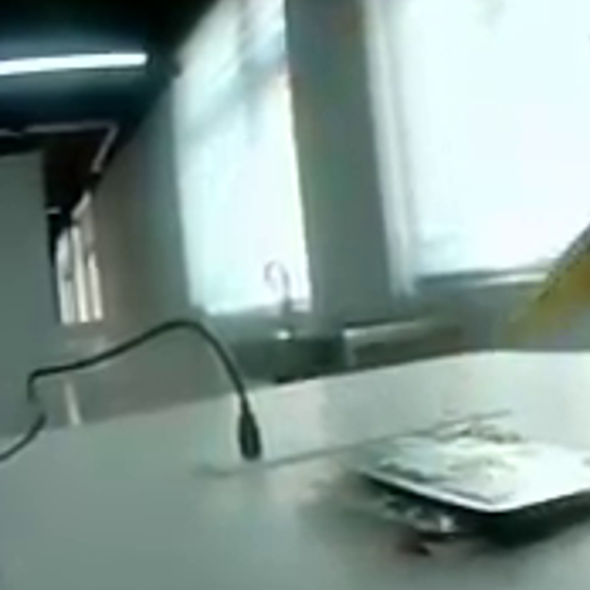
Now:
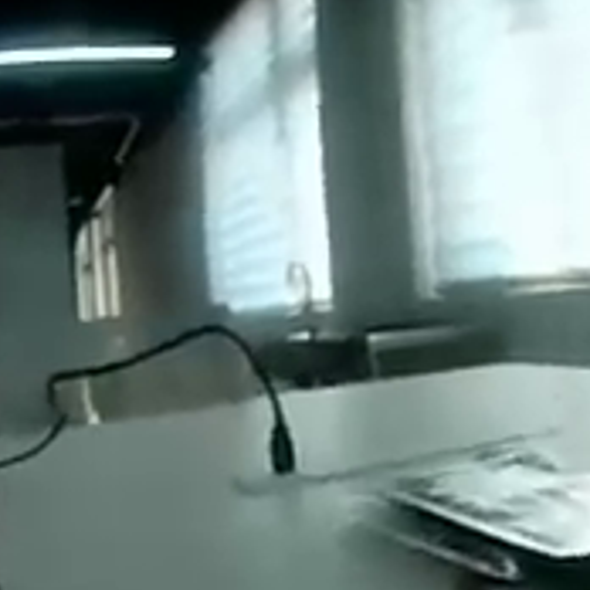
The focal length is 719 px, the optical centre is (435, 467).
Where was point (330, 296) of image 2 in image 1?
[308, 294]
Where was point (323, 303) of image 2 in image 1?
[302, 301]
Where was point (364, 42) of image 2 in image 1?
[333, 41]
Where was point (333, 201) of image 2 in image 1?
[307, 200]
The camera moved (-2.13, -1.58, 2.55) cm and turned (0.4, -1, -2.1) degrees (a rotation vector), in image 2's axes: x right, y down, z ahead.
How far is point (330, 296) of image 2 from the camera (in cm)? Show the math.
Same point in image 1: (308, 294)
Lens distortion: small
With the camera's turn undone = (308, 294) rotated by (-0.4, 1, 2.1) degrees = (327, 295)
Shift in x = 327 - 330 = -3 px, too small to triangulate
Depth ≈ 292.1 cm
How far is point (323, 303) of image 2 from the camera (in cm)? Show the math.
Same point in image 1: (302, 301)
Lens distortion: small
With the camera's turn undone = (302, 301) rotated by (-0.4, 1, 2.1) degrees = (321, 302)
Shift in x = 321 - 323 = -2 px, too small to triangulate
Depth ≈ 298.5 cm
